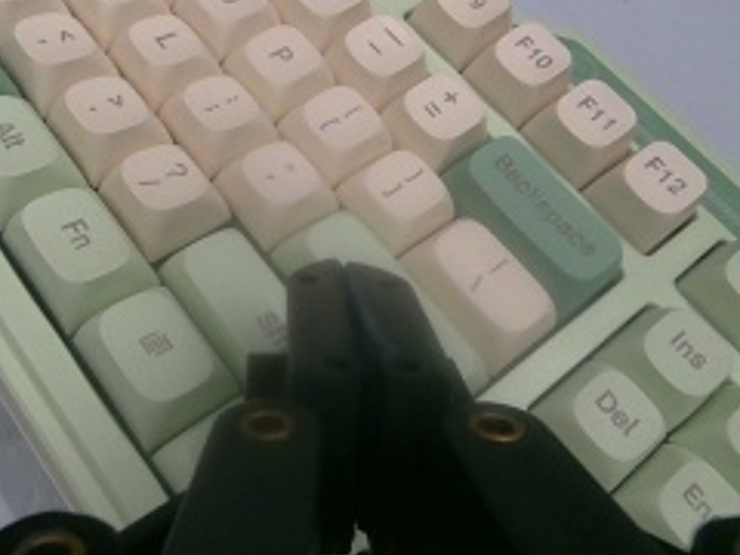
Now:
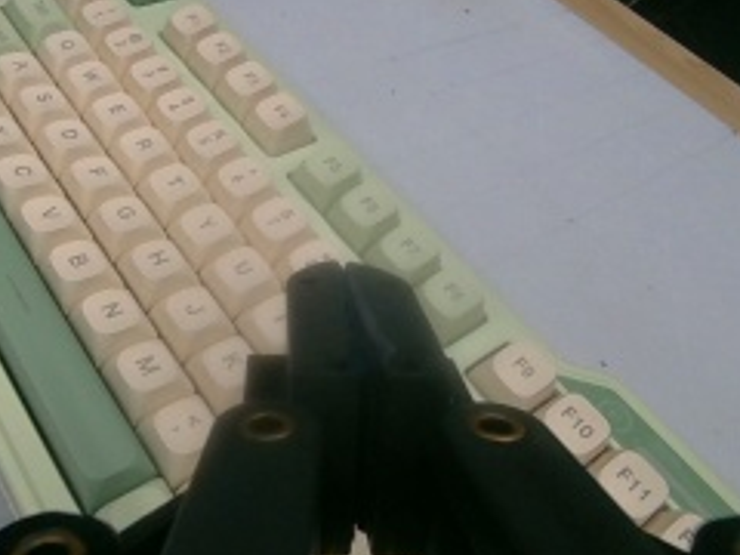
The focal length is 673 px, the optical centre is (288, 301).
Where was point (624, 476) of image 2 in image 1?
[586, 104]
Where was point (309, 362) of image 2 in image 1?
on the gripper
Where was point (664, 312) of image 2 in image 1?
[640, 24]
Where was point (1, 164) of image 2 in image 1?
out of view
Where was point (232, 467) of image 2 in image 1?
on the gripper
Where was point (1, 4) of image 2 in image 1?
out of view
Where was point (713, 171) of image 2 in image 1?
out of view
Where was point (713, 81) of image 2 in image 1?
out of view
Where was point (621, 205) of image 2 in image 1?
out of view
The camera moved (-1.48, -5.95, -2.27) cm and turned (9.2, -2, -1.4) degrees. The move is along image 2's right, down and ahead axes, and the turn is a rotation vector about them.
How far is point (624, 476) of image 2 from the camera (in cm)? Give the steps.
Match in image 1: (586, 104)
Lens distortion: small
With the camera's turn undone = (586, 104) rotated by (-9.2, 2, 1.4) degrees = (608, 222)
Shift in y = 222 - 476 = -254 px
Pixels from centre = 222 - 301 = -79 px
Depth = (focal length * move down - pixels from centre * move ahead) / shift = (673 * (-5.95) - (-79) * (-2.27)) / (-254) = (-4004.35 - 179.33) / (-254) = -4183.68 / (-254) = 16.5 cm
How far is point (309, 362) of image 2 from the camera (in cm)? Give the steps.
Match in image 1: it moves with the camera, so can't triangulate
Depth ≈ 8.5 cm
